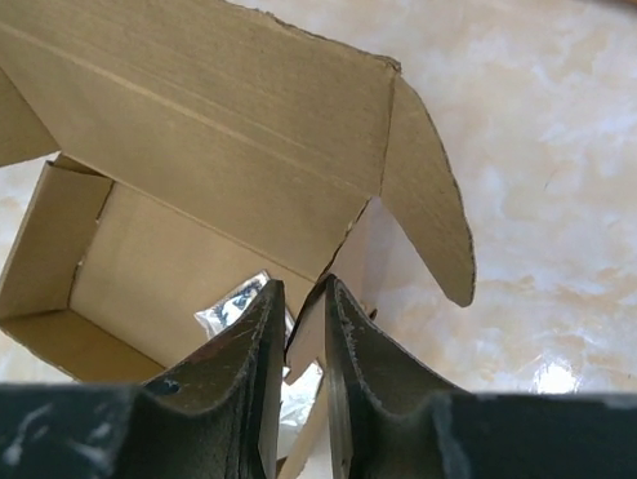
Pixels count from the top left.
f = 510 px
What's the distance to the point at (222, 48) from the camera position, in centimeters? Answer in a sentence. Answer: The distance from the camera to the point at (222, 48) is 13.0 centimeters.
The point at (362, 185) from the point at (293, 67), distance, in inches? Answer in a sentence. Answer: A straight line from the point at (362, 185) to the point at (293, 67) would be 1.7 inches long.
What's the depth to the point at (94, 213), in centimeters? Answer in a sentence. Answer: The camera is separated from the point at (94, 213) by 30.5 centimeters.
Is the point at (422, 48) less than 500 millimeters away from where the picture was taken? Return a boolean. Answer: true
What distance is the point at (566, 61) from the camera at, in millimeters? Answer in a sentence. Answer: From where the picture was taken, the point at (566, 61) is about 274 millimeters away.
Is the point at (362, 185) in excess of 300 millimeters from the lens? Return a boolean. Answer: false
